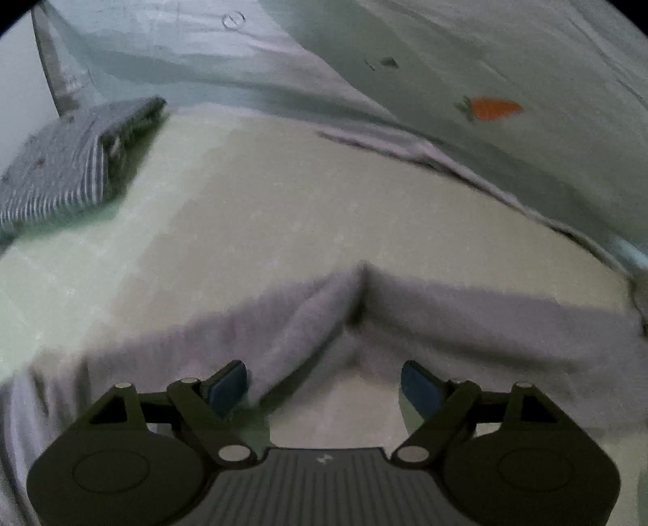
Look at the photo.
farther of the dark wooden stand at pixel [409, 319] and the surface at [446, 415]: dark wooden stand not found
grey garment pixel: [466, 320]
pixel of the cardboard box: no cardboard box in this image
